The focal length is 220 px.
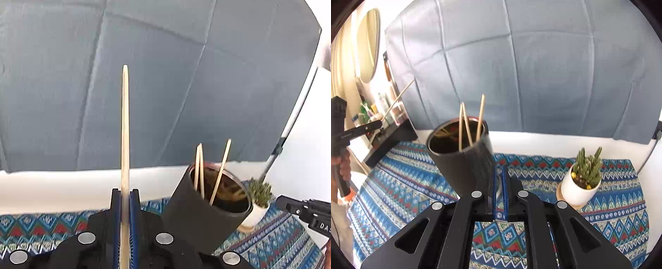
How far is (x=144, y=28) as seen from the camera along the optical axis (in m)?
0.324

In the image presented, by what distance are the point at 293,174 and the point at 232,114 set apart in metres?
0.536

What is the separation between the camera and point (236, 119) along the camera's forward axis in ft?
1.925

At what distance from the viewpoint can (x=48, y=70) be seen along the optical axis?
0.281m

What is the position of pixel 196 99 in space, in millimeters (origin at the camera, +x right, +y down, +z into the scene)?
(67, -74, 467)

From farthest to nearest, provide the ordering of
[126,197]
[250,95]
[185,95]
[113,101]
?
[250,95] → [185,95] → [113,101] → [126,197]

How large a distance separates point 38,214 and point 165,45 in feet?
1.188

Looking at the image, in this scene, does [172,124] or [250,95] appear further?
[250,95]

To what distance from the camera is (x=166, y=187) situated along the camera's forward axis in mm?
525

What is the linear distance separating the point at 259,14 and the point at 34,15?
0.471 m

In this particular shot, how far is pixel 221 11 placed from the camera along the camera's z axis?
38.0 centimetres

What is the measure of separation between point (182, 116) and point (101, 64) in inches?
8.62

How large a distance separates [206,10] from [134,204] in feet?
1.263

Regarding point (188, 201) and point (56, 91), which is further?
point (56, 91)

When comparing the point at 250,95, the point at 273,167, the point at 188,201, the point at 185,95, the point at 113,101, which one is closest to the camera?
the point at 188,201

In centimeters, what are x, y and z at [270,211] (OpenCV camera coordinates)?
(32.5, 22.1, 57.4)

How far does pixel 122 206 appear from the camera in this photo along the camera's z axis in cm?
11.4

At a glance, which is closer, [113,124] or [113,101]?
[113,101]

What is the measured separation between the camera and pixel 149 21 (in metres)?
0.322

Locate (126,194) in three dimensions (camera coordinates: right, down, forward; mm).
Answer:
(-22, 35, 120)

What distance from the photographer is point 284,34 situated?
1.694 feet

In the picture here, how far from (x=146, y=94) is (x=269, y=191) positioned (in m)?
0.347

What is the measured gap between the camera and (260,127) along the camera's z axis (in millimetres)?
697
